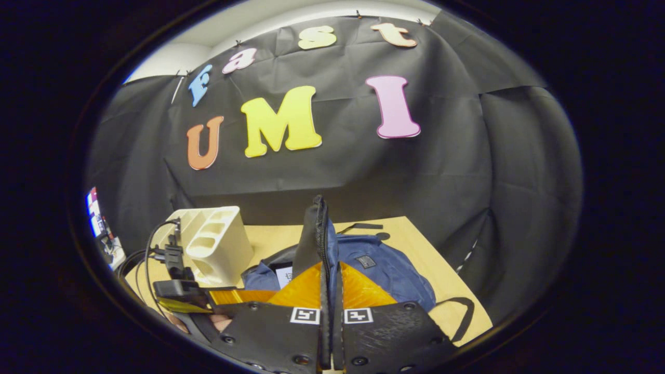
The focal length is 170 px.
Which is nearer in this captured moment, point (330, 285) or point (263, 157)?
point (330, 285)

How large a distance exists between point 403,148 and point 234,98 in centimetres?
84.6

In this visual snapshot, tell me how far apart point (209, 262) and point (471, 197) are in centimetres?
92.6

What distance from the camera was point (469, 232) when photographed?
0.594 m

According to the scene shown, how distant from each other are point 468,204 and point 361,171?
49.8cm

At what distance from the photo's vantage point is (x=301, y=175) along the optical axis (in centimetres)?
66.4

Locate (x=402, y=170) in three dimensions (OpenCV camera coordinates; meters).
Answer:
(0.279, -0.143, 0.599)

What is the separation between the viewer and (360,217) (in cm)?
71.9

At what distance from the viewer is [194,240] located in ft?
1.138

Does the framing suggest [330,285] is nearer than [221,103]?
Yes

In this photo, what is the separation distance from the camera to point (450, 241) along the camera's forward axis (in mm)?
649

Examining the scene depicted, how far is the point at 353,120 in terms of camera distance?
55.9 centimetres

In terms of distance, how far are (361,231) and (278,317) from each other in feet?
1.978

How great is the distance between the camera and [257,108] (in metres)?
0.612

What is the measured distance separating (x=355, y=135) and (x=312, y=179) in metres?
0.254

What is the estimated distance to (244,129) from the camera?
0.647 metres

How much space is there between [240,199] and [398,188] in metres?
0.710

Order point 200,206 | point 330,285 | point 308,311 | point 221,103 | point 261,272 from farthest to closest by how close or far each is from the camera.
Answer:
point 200,206 → point 221,103 → point 261,272 → point 330,285 → point 308,311

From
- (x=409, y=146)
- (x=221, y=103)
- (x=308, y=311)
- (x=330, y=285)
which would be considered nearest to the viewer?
(x=308, y=311)

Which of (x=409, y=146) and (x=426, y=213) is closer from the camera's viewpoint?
(x=409, y=146)

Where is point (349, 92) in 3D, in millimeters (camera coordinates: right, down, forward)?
(79, -489, 531)

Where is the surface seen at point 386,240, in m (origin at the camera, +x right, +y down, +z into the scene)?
(0.196, 0.147, 0.556)

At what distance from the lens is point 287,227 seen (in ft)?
2.443
